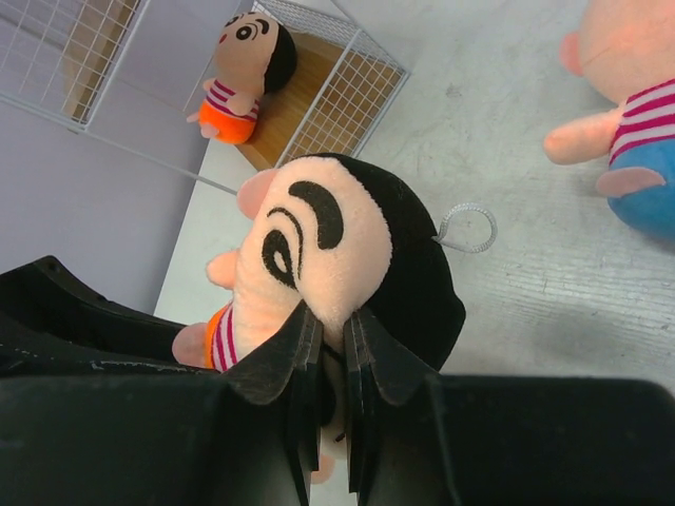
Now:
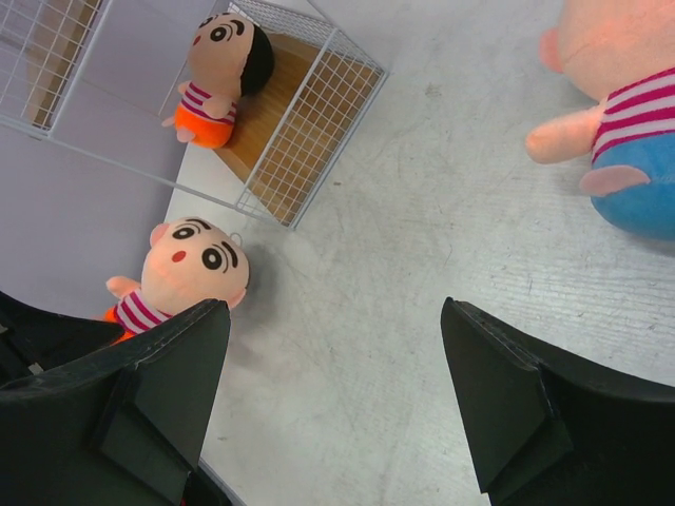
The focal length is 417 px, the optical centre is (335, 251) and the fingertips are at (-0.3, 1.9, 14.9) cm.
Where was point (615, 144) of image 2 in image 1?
[632, 147]
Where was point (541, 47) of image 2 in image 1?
[562, 50]
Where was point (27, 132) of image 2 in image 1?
[67, 125]
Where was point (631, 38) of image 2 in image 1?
[652, 42]
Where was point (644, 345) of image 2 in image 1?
[657, 344]
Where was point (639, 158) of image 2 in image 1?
[656, 160]
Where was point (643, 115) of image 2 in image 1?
[661, 118]
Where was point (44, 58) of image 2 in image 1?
[84, 56]
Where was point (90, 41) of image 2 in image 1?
[127, 40]
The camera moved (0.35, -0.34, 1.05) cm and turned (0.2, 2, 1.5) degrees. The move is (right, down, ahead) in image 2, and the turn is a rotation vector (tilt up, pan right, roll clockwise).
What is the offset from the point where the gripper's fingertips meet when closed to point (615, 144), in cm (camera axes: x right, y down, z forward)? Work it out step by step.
In image 1: (632, 147)
Lens distortion: small
Corrected for the turn = (632, 147) rotated by (-0.2, -2, -1.5) degrees = (608, 144)
Parallax in x = 608 - 615 = -7 px, too small to triangulate
Depth ~ 21.2 cm
Right of the camera ~ 14.5 cm
Down from the camera ~ -5.5 cm
Offset = (right, down, depth) - fingertips = (14.5, -5.5, 21.2) - (-0.3, 1.9, 14.9) = (14.8, -7.4, 6.3) cm
Is that point where the fingertips would close? no
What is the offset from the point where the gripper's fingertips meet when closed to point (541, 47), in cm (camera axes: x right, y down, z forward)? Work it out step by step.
In image 1: (562, 50)
Lens distortion: small
Corrected for the turn = (562, 50) rotated by (-0.2, -2, -1.5) degrees = (538, 50)
Parallax in x = 538 - 541 = -3 px, too small to triangulate
Depth ~ 26.3 cm
Right of the camera ~ 13.2 cm
Down from the camera ~ -13.0 cm
Offset = (right, down, depth) - fingertips = (13.2, -13.0, 26.3) - (-0.3, 1.9, 14.9) = (13.5, -14.9, 11.4) cm
Is that point where the fingertips would close? no
